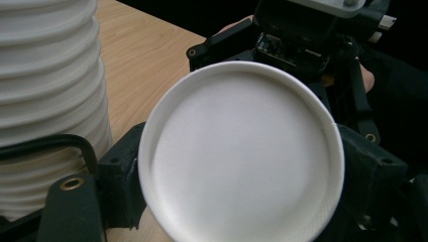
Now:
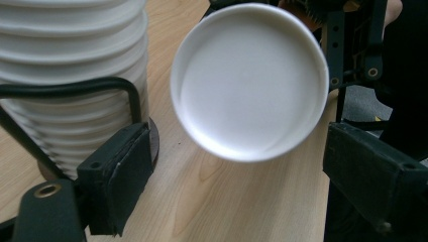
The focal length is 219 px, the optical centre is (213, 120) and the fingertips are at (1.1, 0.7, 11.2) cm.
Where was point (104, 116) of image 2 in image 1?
[52, 172]
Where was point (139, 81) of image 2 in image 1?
[96, 132]
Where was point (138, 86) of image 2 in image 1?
[95, 137]
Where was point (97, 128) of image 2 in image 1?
[42, 184]
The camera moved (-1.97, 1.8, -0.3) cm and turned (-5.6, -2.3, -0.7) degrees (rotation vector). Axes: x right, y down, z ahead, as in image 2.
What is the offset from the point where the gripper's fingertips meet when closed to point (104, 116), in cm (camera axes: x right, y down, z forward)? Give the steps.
Same point in image 1: (52, 172)
Lens distortion: small
Corrected for the turn = (52, 172) rotated by (5.6, 2.3, 0.7) degrees = (67, 147)
Shift in x = 67 - 104 = -37 px
Pixels from centre = 67 - 213 = -146 px
Depth = (focal length * move right - pixels from centre * move ahead) / shift = (219 * (-1.97) - (-146) * (-0.3)) / (-37) = (-431.43 - 43.8) / (-37) = -475.23 / (-37) = 12.8 cm
Right of the camera = (x - centre x) * depth / focal length = (104 - 213) * 12.8 / 219 = -6.4 cm
Down from the camera = (y - centre y) * depth / focal length = (116 - 120) * 12.8 / 219 = -0.2 cm
From the fingertips = (right, down, depth) - fingertips = (-6.4, -0.2, 12.8) - (1.1, 0.7, 11.2) = (-7.5, -0.9, 1.6) cm
Between the fingers? no
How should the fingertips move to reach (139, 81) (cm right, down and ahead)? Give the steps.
Same point in image 1: (96, 132)
Lens distortion: small
Corrected for the turn = (96, 132) rotated by (5.6, 2.3, 0.7) degrees = (107, 109)
Shift in x = 107 - 139 = -32 px
Pixels from centre = 107 - 213 = -106 px
Depth = (focal length * move right - pixels from centre * move ahead) / shift = (219 * (-1.97) - (-106) * (-0.3)) / (-32) = (-431.43 - 31.8) / (-32) = -463.23 / (-32) = 14.5 cm
Right of the camera = (x - centre x) * depth / focal length = (139 - 213) * 14.5 / 219 = -4.9 cm
Down from the camera = (y - centre y) * depth / focal length = (81 - 120) * 14.5 / 219 = -2.6 cm
From the fingertips = (right, down, depth) - fingertips = (-4.9, -2.6, 14.5) - (1.1, 0.7, 11.2) = (-6.0, -3.3, 3.3) cm
Between the fingers? no
